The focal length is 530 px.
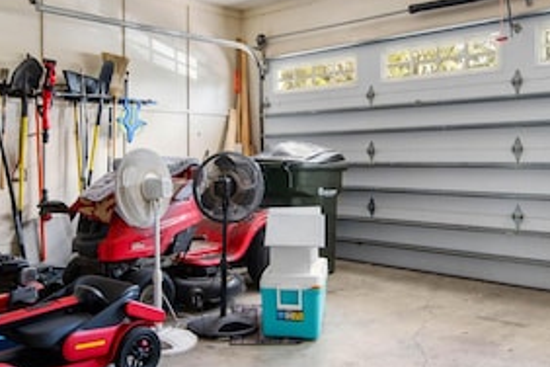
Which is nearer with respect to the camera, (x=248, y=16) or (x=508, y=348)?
(x=508, y=348)

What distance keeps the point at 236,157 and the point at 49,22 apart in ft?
9.56

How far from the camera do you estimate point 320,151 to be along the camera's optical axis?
5192 millimetres

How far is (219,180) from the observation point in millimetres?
3493

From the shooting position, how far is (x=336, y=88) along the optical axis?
612 cm

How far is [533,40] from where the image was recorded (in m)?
4.78

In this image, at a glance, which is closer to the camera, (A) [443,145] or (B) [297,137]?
(A) [443,145]

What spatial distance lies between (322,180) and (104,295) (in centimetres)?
269

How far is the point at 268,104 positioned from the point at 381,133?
1737mm

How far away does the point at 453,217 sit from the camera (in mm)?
5234

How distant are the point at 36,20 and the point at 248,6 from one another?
2.84 meters

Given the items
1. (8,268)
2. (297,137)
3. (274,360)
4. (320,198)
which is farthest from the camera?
(297,137)

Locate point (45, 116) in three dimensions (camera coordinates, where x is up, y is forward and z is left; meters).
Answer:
(0.63, 4.83, 2.14)

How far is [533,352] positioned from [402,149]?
2.66m

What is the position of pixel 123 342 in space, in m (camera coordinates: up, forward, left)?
(-0.80, 2.68, 0.77)

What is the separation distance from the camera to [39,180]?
4.92 m

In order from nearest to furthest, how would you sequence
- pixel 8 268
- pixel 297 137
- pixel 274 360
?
pixel 274 360 → pixel 8 268 → pixel 297 137

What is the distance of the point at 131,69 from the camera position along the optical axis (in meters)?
5.80

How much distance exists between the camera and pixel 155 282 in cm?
328

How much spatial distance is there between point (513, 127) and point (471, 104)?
45 cm

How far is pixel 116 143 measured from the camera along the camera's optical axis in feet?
18.4

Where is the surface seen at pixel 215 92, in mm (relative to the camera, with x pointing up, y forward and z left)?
(1164, 6732, 776)

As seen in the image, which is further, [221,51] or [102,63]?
[221,51]
